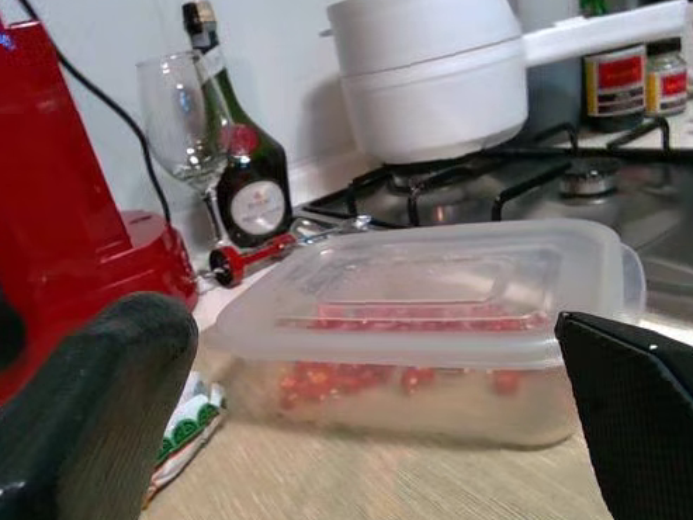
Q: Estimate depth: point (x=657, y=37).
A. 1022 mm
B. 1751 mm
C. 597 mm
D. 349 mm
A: C
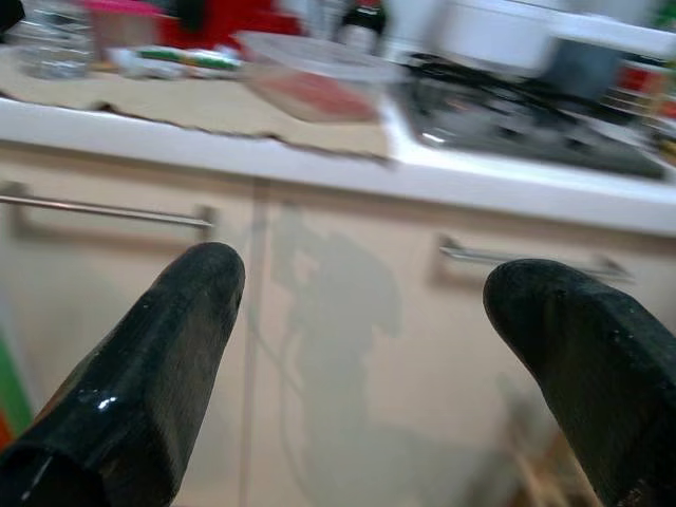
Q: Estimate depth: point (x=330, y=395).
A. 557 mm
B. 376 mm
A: A
